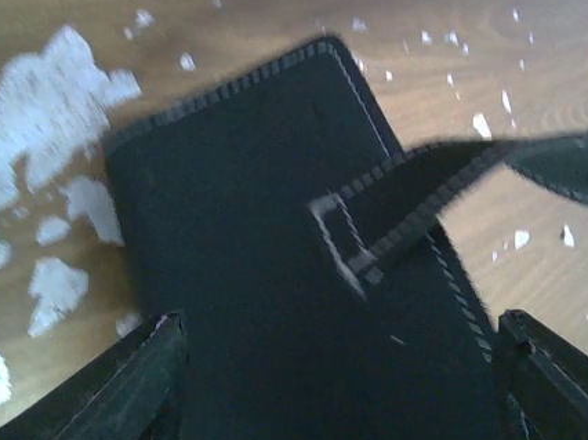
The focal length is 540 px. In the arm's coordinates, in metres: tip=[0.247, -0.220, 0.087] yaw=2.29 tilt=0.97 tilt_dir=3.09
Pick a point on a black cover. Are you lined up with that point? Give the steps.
Black cover: pixel (319, 381)
Going straight down, the gripper lands at: (205, 327)
Offset right in the image ≈ 0.017 m
Offset up in the image ≈ -0.011 m
Image right, in the arm's axes = (cos(yaw), sin(yaw)) = (cos(2.29), sin(2.29)) = (-0.659, 0.752)
Image up, in the arm's axes = (-sin(yaw), cos(yaw)) = (-0.752, -0.659)
Move = offset right × image right + offset up × image up = 0.017 × (-0.659, 0.752) + (-0.011) × (-0.752, -0.659) = (-0.003, 0.020) m
Target = tip + move = (0.247, -0.220) + (-0.003, 0.020) = (0.244, -0.200) m
Distance to move = √((-0.003)² + 0.020²) = 0.02022 m
Lined up (within 0.02 m)? 0.02022 ≥ 0.02, so no
